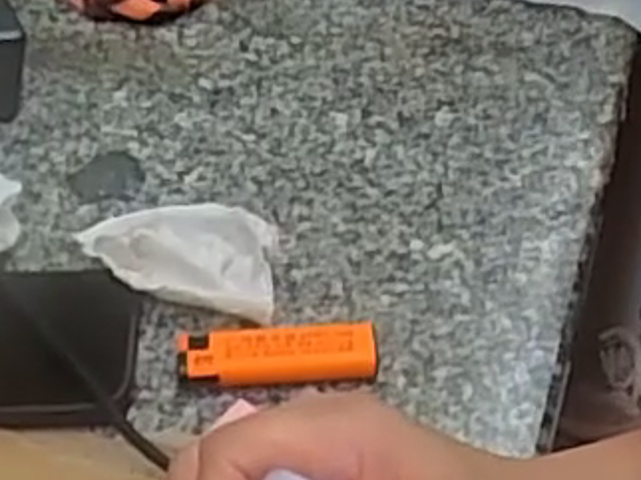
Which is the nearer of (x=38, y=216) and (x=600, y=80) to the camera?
(x=38, y=216)

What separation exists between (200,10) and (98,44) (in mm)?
63

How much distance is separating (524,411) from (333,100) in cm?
22.3

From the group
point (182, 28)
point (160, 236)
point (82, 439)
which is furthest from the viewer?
point (182, 28)

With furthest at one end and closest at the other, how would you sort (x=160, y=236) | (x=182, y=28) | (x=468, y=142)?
(x=182, y=28)
(x=468, y=142)
(x=160, y=236)

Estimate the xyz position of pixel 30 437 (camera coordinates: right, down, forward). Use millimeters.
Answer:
(-110, 75, 468)

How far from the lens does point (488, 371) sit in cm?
49.4

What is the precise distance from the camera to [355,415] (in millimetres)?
319

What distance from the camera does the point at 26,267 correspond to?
0.539 meters

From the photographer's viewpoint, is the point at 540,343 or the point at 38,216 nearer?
the point at 540,343

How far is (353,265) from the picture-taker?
0.539 metres

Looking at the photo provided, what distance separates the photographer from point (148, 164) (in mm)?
589

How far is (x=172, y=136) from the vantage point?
0.608m

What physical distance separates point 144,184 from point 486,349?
191mm

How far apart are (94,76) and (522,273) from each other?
0.262 meters

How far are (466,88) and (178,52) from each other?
16.3cm

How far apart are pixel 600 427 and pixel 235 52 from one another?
85.9cm

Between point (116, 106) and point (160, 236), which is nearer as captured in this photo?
point (160, 236)

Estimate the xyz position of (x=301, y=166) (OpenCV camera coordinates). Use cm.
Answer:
(-0.9, -3.7, 59.1)

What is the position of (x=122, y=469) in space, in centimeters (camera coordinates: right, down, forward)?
(-7.4, 8.6, 45.5)

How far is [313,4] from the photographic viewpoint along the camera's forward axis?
69.9 cm

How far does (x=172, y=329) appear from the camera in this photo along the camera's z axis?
51.0cm

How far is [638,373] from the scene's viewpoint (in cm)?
133.3
